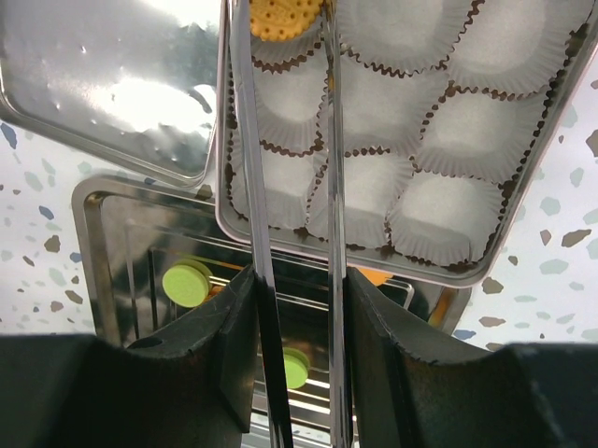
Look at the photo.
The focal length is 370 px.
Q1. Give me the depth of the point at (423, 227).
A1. 26.8 centimeters.

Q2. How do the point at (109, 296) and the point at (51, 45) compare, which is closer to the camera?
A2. The point at (51, 45).

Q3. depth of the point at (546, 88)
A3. 19.5 centimeters.

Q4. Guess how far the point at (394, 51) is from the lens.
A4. 20.4 centimeters.

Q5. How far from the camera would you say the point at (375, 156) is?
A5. 23.3 centimeters.

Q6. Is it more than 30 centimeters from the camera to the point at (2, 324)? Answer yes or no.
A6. Yes.

